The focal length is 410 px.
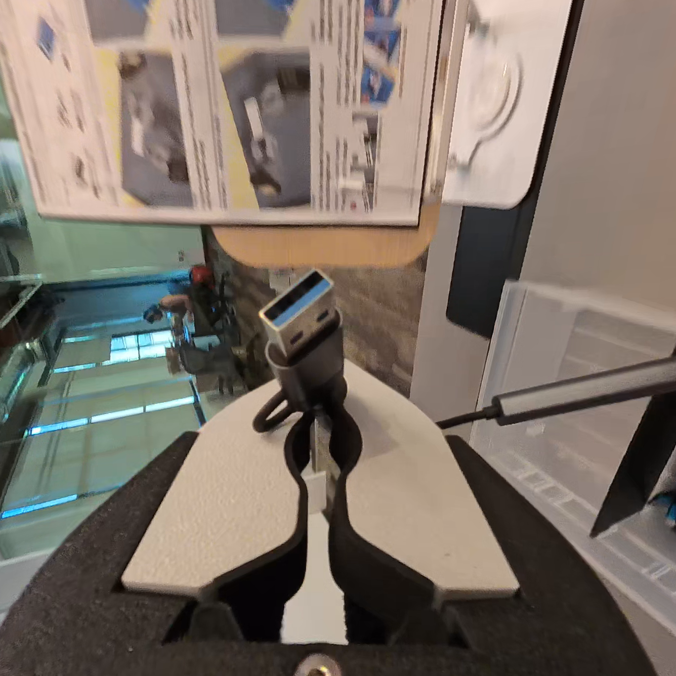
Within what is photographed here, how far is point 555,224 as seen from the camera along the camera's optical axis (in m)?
0.470

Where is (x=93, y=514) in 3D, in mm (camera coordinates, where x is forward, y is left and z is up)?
(69, 45, -33)

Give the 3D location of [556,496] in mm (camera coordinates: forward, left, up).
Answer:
(410, -224, -168)

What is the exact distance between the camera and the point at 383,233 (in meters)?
0.451

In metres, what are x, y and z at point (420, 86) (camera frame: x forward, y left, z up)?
(0.404, -0.071, 0.218)

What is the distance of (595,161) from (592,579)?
0.464 metres

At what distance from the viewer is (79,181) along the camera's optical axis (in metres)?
0.449

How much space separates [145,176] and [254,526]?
44.2 cm

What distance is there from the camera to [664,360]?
19.6 cm

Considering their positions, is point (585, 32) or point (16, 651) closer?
point (16, 651)

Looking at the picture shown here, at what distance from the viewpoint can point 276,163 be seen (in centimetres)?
41.8

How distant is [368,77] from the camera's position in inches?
15.85

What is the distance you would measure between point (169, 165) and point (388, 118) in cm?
21.4

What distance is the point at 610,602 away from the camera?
0.192 feet

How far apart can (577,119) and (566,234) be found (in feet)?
0.343

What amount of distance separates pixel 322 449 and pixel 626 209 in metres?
3.639

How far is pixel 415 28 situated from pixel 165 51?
0.215 m

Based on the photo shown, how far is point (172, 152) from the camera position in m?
0.415

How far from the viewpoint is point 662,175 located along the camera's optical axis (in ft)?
1.241
